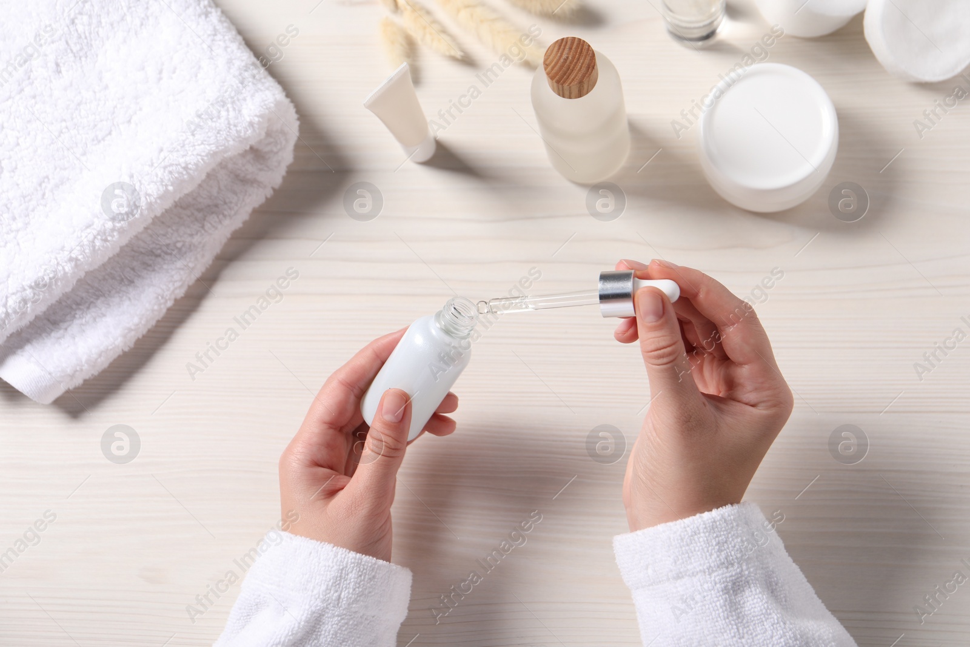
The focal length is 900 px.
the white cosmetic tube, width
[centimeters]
roughly 2.2 cm
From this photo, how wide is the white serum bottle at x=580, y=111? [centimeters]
roughly 4.7 cm
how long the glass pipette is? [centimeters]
roughly 9.6 cm
